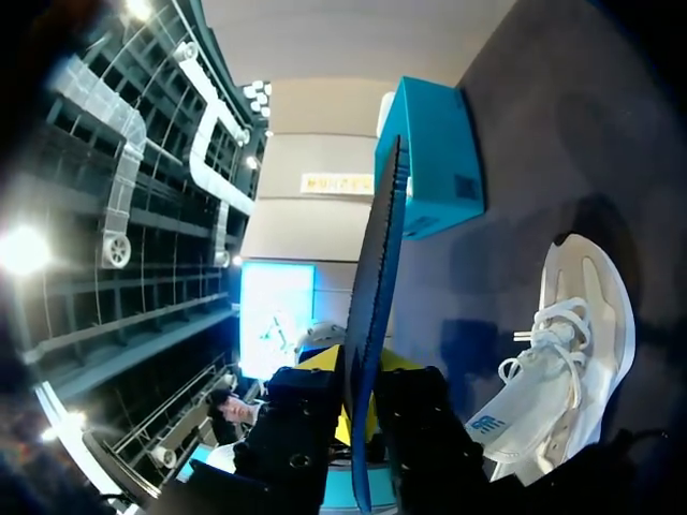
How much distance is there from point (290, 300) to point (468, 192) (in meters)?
1.668

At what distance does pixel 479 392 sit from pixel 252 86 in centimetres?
621.3

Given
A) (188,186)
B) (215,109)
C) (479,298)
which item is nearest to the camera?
(479,298)

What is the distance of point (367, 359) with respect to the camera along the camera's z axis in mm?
68

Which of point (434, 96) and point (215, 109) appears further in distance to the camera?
point (215, 109)

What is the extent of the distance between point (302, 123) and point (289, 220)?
3.596ft

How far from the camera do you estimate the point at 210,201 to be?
503.8 centimetres

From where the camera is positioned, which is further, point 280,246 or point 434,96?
point 280,246

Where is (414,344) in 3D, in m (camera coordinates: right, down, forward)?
(0.176, 0.254, 0.663)

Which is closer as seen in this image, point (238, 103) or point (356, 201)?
point (356, 201)

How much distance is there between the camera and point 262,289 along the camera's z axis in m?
1.742

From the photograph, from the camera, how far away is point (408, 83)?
34.3 centimetres

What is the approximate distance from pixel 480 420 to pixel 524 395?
3.6cm

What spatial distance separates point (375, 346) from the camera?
6.7cm

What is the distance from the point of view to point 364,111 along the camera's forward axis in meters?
1.820

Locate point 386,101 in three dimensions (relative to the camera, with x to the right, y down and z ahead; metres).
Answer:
(0.190, -1.096, 1.228)

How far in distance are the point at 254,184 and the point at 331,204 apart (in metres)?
5.004

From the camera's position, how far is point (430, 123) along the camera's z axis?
1.116 ft

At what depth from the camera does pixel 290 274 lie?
1.791 metres

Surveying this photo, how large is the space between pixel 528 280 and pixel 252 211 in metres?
2.253

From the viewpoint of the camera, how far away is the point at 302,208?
2.090 metres

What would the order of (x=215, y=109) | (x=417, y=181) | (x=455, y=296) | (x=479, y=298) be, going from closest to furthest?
(x=417, y=181) < (x=479, y=298) < (x=455, y=296) < (x=215, y=109)

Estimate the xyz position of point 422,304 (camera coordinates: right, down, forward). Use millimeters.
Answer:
(185, 117, 632)
